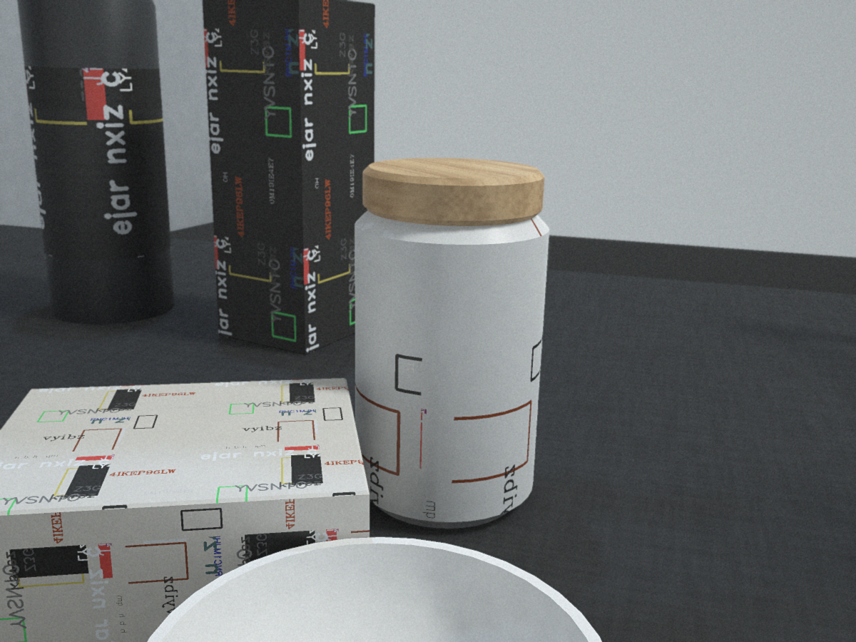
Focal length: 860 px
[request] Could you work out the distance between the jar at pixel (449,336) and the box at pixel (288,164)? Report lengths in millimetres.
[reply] 211
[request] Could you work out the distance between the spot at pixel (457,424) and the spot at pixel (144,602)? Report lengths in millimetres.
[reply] 112
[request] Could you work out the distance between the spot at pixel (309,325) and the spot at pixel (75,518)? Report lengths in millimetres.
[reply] 270
